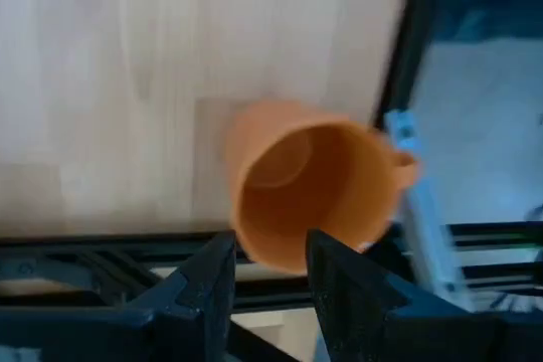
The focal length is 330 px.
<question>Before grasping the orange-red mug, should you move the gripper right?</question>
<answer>yes</answer>
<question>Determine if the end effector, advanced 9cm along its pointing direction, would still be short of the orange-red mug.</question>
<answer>yes</answer>
